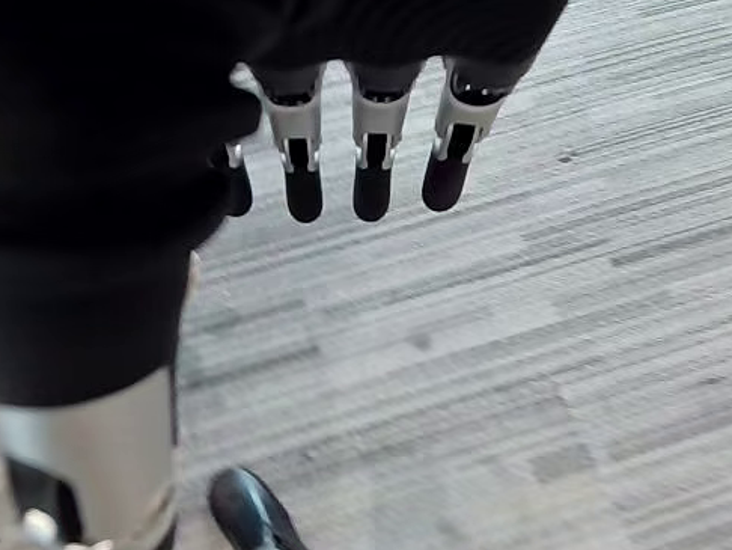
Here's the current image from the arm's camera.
Q1. Quick check: how far is the spot at [457, 110] from the spot at [681, 458]?
1. 339 mm
2. 622 mm
A1. 2

Q2. From this vantage point, how far off is the spot at [457, 110]?
1. 133 mm
2. 42 mm
3. 75 mm
4. 24 mm
A2. 1

Q3. The spot at [564, 378] or the spot at [613, 77], farther from camera?
1. the spot at [613, 77]
2. the spot at [564, 378]
A3. 1

Q4. What's the z-distance of the spot at [487, 482] from the camera?
1. 550 mm
2. 832 mm
A4. 1

